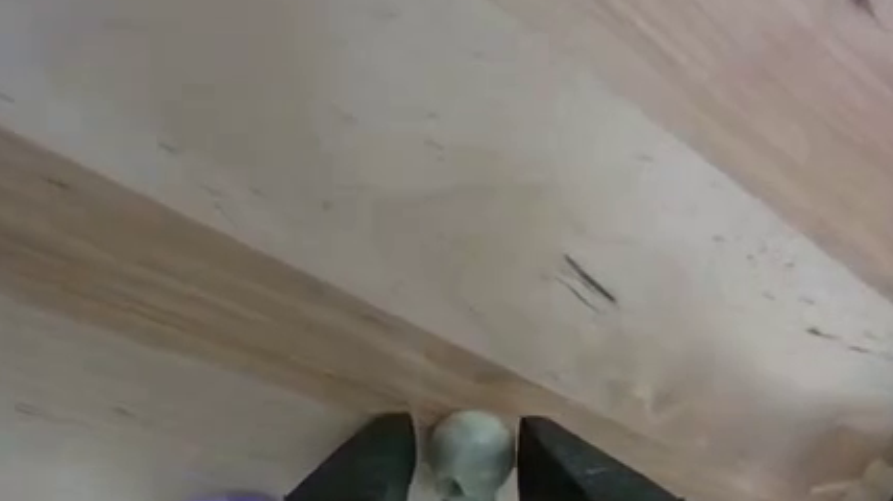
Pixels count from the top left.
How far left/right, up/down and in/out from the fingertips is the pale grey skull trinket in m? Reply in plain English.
It needs 0.001 m left, 0.000 m down and 0.002 m back.
